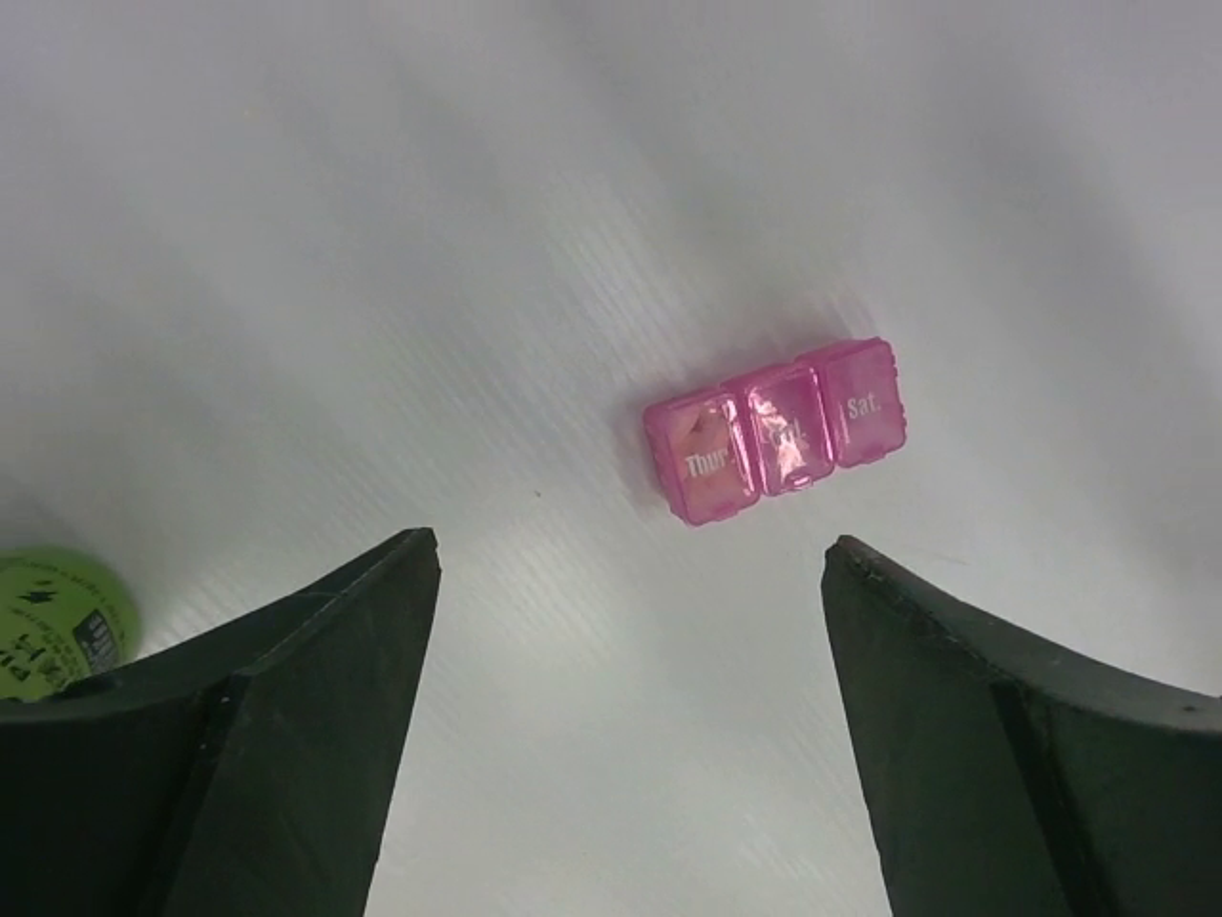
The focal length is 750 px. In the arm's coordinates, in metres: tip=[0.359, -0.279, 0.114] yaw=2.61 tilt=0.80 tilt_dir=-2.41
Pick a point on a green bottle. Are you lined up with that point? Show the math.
Green bottle: pixel (69, 625)
Spot straight below the gripper: (540, 486)
Offset right in the image ≈ -0.122 m
Offset up in the image ≈ -0.023 m
Image right, in the arm's axes = (cos(yaw), sin(yaw)) = (cos(2.61), sin(2.61)) = (-0.862, 0.507)
Image up, in the arm's axes = (-sin(yaw), cos(yaw)) = (-0.507, -0.862)
Move = offset right · image right + offset up · image up = -0.122 · (-0.862, 0.507) + (-0.023) · (-0.507, -0.862) = (0.117, -0.042) m
New position = tip + move = (0.359, -0.279) + (0.117, -0.042) = (0.476, -0.321) m
Distance to move = √(0.117² + (-0.042)²) = 0.124 m
Lined up (within 0.02 m)? 0.124 ≥ 0.02, so no
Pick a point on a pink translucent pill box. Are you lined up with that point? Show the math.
Pink translucent pill box: pixel (774, 428)
Spot straight below the gripper: (540, 486)
Offset right in the image ≈ 0.071 m
Offset up in the image ≈ 0.019 m
Image right, in the arm's axes = (cos(yaw), sin(yaw)) = (cos(2.61), sin(2.61)) = (-0.862, 0.507)
Image up, in the arm's axes = (-sin(yaw), cos(yaw)) = (-0.507, -0.862)
Move = offset right · image right + offset up · image up = 0.071 · (-0.862, 0.507) + 0.019 · (-0.507, -0.862) = (-0.071, 0.020) m
New position = tip + move = (0.359, -0.279) + (-0.071, 0.020) = (0.288, -0.259) m
Distance to move = √((-0.071)² + 0.020²) = 0.074 m
Lined up (within 0.02 m)? 0.074 ≥ 0.02, so no
